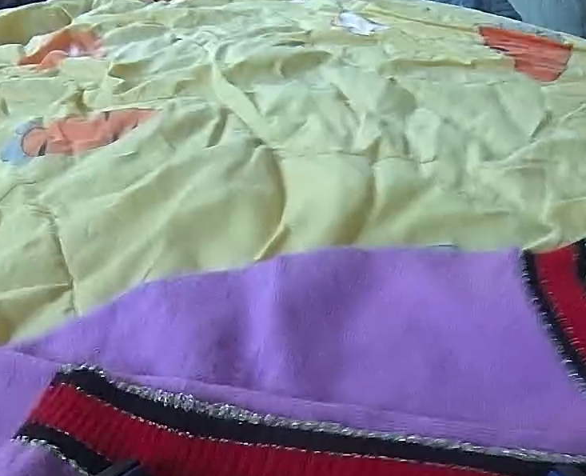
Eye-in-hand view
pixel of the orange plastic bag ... Not found
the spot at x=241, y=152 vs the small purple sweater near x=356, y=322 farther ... The spot at x=241, y=152
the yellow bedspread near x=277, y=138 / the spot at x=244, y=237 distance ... 0.101 metres
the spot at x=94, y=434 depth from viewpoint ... 0.146 metres
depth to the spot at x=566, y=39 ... 0.553 metres
